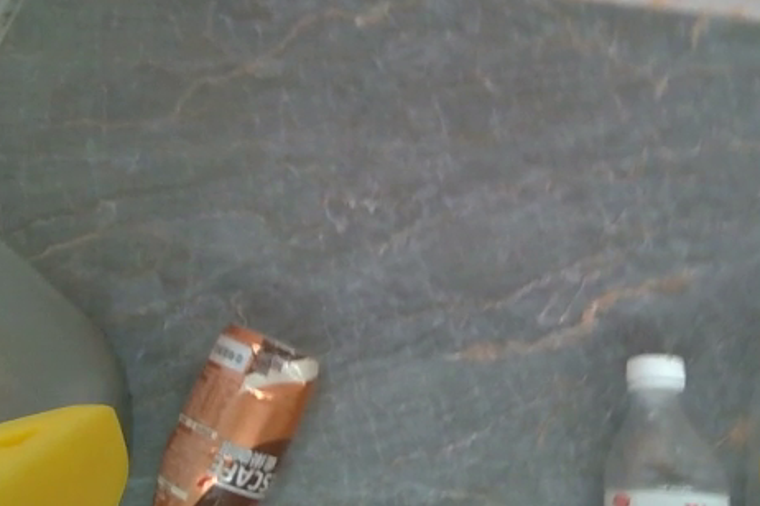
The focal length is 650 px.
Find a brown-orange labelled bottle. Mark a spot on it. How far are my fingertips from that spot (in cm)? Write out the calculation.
Where the fingertips would meet: at (442, 437), depth ~ 9.4 cm
Brown-orange labelled bottle: at (229, 452), depth ~ 31.9 cm
Forward = object depth - fingertip depth = 31.9 - 9.4 = 22.5 cm
Right of the fingertips ~ -10.3 cm
Down from the fingertips ~ 9.1 cm
Straight-line distance = sqrt(forward**2 + right**2 + down**2) = sqrt(22.5**2 + (-10.3)**2 + 9.1**2) = 26.4 cm
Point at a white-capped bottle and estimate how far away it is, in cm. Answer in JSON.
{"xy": [665, 477], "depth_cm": 32.5}
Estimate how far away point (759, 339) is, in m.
0.42
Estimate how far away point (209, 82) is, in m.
0.48
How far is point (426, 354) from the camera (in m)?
0.41
